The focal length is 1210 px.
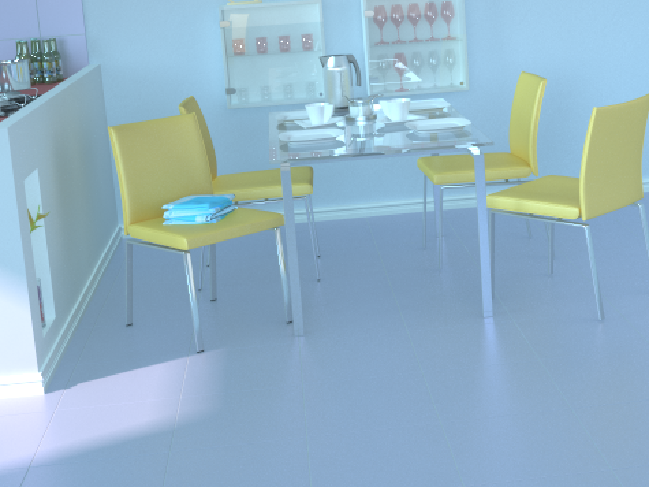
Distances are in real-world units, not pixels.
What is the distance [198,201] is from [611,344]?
1431 mm

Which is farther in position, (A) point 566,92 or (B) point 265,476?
(A) point 566,92

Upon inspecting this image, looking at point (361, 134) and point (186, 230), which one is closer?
point (186, 230)

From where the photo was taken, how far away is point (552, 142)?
5621 millimetres

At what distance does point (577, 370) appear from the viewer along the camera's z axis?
3.50m

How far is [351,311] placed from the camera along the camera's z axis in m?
4.25

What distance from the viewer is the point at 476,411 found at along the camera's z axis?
129 inches

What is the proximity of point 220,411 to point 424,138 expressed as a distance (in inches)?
47.3

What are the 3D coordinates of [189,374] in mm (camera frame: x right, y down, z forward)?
(-408, 394, 3769)

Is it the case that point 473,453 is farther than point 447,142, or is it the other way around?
point 447,142

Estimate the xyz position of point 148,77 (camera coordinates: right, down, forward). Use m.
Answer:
(-0.79, -0.75, 5.47)

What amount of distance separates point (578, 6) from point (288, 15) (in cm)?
135

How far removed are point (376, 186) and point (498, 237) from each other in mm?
779

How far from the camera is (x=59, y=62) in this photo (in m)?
5.25

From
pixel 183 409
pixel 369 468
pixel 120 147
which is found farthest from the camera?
pixel 120 147

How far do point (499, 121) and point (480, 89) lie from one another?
0.57ft

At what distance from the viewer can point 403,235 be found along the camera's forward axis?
5235mm

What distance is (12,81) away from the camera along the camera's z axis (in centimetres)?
454

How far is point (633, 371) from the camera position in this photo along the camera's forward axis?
11.3 feet

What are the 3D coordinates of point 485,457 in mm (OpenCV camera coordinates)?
(396, 523, 2988)

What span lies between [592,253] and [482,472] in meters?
1.20

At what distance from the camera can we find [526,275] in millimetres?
4487

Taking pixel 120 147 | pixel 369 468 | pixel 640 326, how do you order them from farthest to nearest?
pixel 120 147
pixel 640 326
pixel 369 468
